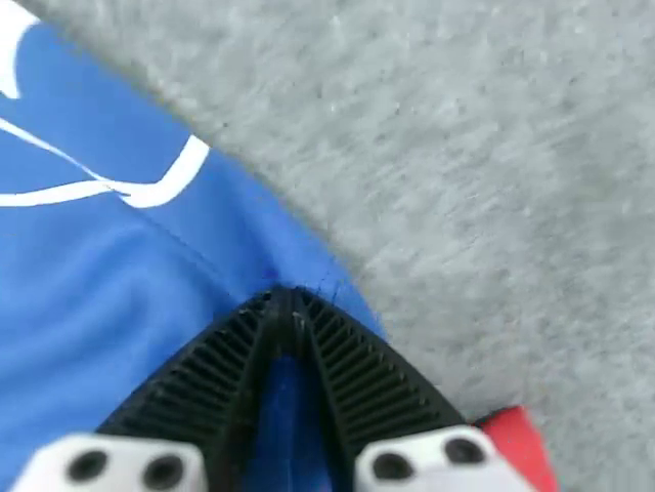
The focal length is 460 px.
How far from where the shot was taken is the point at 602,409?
0.541ft

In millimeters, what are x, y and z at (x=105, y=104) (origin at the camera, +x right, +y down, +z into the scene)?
(-49, -31, 105)

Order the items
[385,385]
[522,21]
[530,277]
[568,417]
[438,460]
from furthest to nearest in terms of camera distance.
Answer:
[568,417] → [530,277] → [522,21] → [385,385] → [438,460]

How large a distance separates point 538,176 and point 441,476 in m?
0.091

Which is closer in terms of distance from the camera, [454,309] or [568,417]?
[454,309]

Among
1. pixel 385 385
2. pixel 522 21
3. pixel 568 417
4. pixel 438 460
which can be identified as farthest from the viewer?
pixel 568 417

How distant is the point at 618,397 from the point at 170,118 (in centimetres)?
17.2

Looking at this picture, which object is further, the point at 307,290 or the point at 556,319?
the point at 556,319

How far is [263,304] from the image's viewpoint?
0.119m

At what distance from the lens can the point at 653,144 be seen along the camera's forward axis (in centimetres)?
13.2

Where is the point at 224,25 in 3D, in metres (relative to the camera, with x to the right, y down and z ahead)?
(-0.023, -0.050, 0.109)

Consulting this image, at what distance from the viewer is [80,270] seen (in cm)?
11.6

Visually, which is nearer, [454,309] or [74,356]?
[74,356]

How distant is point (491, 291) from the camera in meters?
0.142

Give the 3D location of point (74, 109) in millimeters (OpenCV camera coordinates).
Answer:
(-55, -29, 104)

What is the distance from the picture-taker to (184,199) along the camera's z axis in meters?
0.115

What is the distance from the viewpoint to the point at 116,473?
0.070 m

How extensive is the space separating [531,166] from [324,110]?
60mm

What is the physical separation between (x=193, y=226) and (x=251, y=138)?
0.027 metres

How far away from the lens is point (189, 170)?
4.45 inches

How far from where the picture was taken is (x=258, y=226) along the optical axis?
0.391 feet

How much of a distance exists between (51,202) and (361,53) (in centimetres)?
8.3

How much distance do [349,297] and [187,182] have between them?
0.053 m
